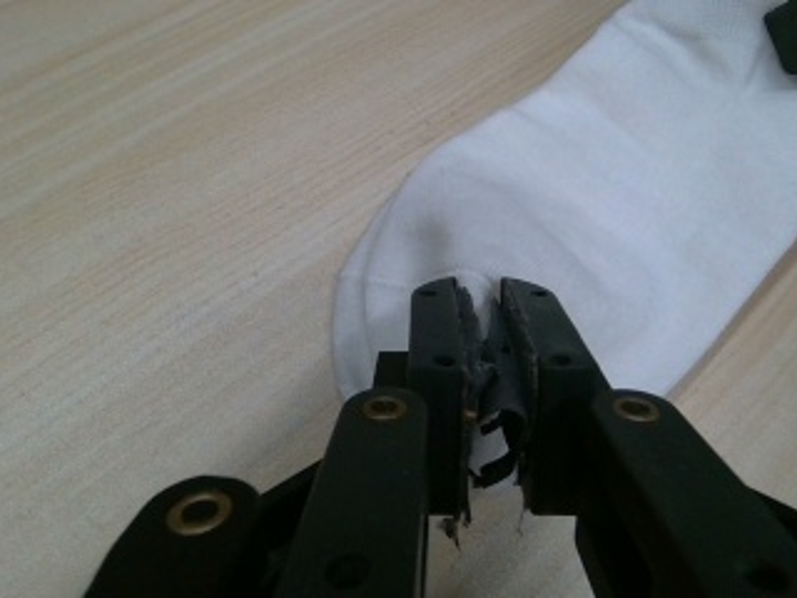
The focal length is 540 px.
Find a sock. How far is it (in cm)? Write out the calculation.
Pixel: (633, 190)
Endpoints: (496, 114), (716, 338)
Apparent size = √((716 − 496)² + (338 − 114)²) = 314 px
Real size ≈ 8.1 cm
Distance = focal length × real size ÷ apparent size = 540 × 8.1 ÷ 314 = 13.9 cm
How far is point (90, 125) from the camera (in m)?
0.138
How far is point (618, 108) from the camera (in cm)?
15.9
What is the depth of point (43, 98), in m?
0.139
